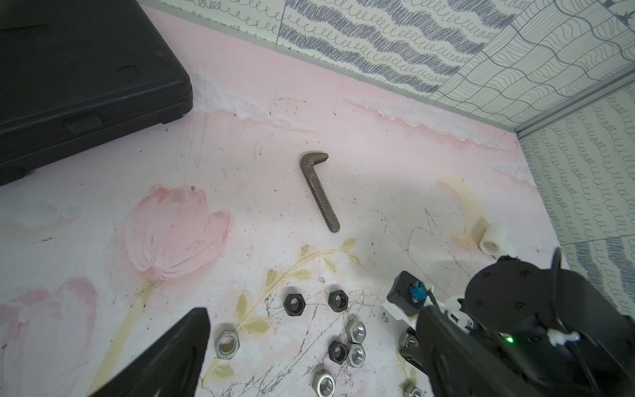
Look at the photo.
the black case at pixel [96, 79] fingertip range: 33.9cm
